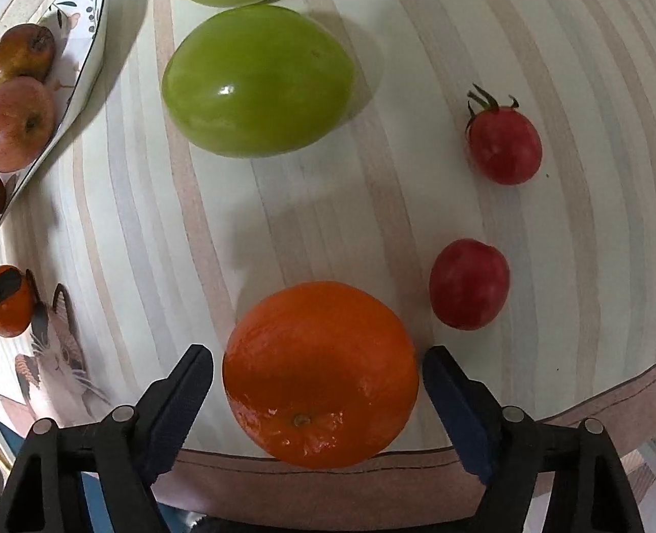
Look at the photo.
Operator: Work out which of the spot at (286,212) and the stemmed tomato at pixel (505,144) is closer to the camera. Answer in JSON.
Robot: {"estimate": "stemmed tomato at pixel (505,144)"}
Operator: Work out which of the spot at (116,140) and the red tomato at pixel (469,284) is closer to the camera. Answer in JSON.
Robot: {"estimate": "red tomato at pixel (469,284)"}
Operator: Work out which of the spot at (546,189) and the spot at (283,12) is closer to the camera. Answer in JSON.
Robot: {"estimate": "spot at (283,12)"}
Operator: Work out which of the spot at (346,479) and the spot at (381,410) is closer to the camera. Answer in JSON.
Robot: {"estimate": "spot at (381,410)"}
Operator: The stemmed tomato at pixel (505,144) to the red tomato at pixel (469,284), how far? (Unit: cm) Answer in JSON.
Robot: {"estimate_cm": 4.8}
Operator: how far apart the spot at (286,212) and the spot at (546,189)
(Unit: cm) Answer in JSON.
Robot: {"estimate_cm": 10.5}
